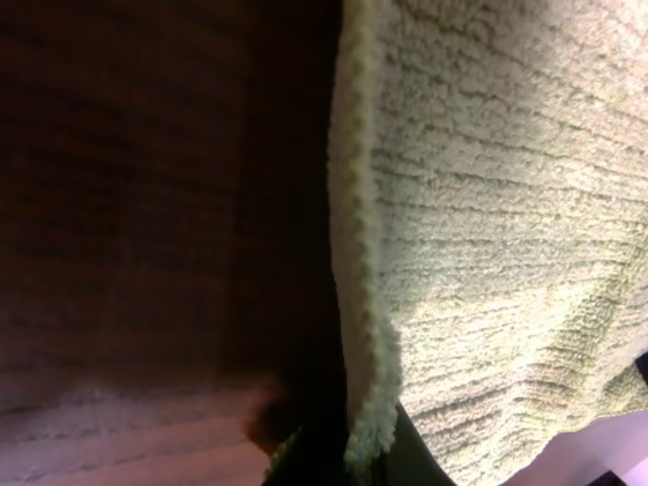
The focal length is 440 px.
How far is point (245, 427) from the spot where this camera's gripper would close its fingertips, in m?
0.023

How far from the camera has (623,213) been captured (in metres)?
0.135

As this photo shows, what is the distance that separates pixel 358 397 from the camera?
7.8 centimetres

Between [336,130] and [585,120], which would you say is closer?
[336,130]

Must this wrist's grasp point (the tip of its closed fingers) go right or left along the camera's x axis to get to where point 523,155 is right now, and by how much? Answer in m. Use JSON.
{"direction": "right", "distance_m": 0.039}

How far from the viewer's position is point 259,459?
4.09 inches

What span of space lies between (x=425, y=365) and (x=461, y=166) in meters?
0.052

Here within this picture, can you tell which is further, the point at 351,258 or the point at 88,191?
the point at 351,258

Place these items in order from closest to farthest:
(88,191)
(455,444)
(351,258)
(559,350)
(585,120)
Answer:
(88,191) < (351,258) < (585,120) < (455,444) < (559,350)

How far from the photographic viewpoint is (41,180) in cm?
5.3

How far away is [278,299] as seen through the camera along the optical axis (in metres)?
0.082

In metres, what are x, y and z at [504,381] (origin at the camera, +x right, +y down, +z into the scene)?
(0.061, 0.047, 0.143)

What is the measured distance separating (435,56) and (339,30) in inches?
0.66

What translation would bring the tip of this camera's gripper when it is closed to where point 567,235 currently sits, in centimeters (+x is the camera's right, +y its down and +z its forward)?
(6.5, -3.6, 2.6)

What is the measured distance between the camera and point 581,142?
103 mm

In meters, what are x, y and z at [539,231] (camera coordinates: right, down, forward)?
(0.057, -0.003, 0.112)

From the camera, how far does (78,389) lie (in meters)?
0.071

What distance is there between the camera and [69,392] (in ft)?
0.230

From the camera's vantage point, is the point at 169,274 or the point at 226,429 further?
the point at 226,429

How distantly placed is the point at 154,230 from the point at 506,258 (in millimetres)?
84

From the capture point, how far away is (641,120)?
115mm

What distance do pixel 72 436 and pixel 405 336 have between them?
6.6cm

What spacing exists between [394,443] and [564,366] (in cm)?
13.9

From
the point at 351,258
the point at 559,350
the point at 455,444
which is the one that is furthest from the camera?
the point at 559,350

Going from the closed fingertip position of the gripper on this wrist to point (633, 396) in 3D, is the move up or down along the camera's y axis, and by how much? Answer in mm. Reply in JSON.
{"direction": "down", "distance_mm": 50}

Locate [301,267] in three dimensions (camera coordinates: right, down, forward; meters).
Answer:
(-0.004, 0.005, 0.081)

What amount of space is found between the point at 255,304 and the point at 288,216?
18mm
